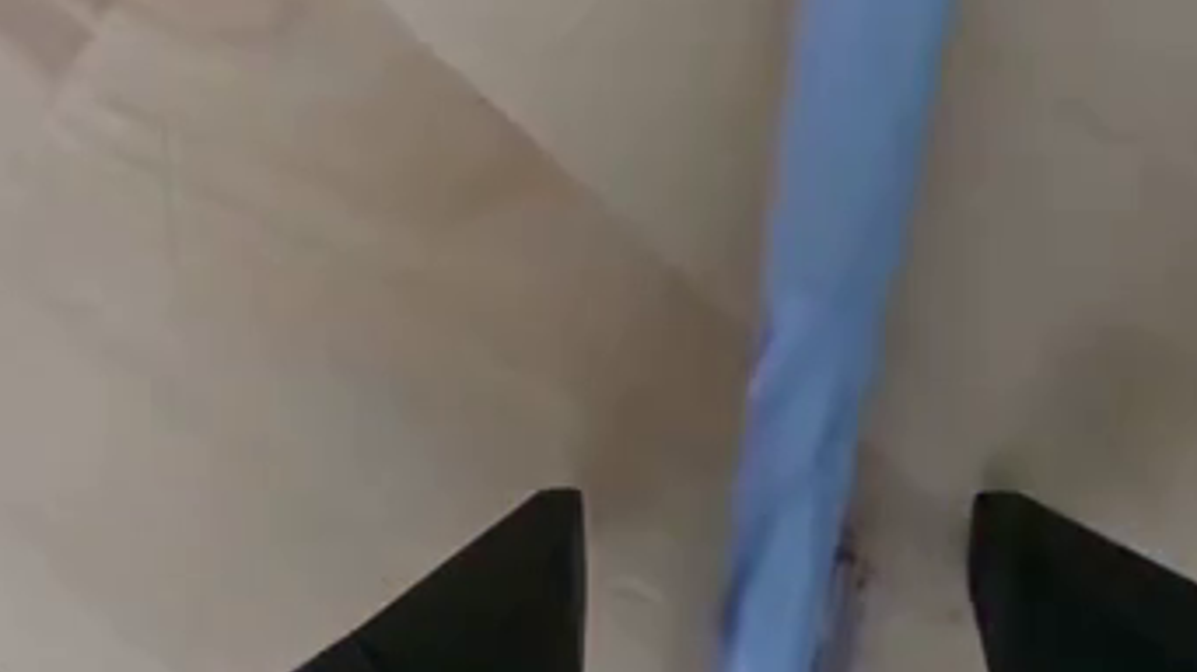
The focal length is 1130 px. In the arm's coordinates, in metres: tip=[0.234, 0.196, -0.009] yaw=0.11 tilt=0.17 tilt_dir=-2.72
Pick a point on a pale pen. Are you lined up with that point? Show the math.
Pale pen: at (820, 306)
Spot straight below the gripper: (775, 532)
Offset right in the picture ≈ 0.003 m
Offset up in the picture ≈ 0.024 m
Picture right, in the arm's axes = (cos(yaw), sin(yaw)) = (cos(0.11), sin(0.11)) = (0.994, 0.110)
Picture up, in the arm's axes = (-sin(yaw), cos(yaw)) = (-0.110, 0.994)
Move = offset right * picture right + offset up * picture up = 0.003 * (0.994, 0.110) + 0.024 * (-0.110, 0.994) = (0.000, 0.024) m
Target = tip + move = (0.234, 0.196) + (0.000, 0.024) = (0.234, 0.220) m
Distance to move = sqrt(0.000^2 + 0.024^2) = 0.024 m
Lined up (within 0.02 m)? 0.024 >= 0.02, so no
